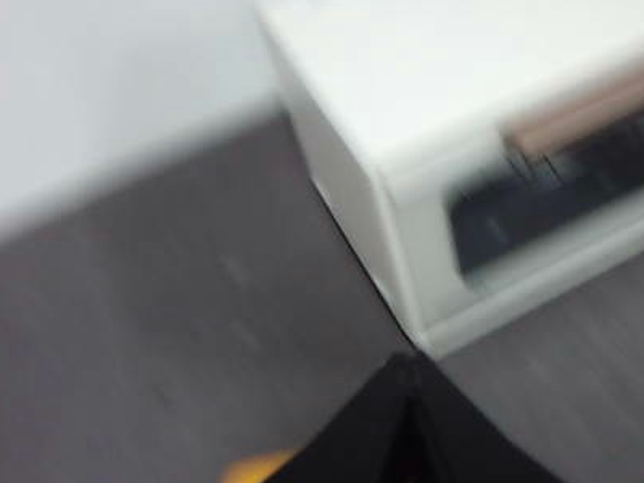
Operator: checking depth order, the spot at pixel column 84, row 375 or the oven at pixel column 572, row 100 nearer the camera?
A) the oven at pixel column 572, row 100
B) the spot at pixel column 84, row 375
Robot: A)
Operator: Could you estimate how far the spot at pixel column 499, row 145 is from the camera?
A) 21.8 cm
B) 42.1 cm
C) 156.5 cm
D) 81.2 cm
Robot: B)
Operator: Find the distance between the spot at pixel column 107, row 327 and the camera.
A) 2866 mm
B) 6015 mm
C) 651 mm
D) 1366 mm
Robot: C)
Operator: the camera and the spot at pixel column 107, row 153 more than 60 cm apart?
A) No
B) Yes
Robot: B)
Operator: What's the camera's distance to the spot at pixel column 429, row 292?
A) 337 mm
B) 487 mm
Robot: B)
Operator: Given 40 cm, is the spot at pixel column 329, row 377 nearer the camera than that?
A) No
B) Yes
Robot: A)
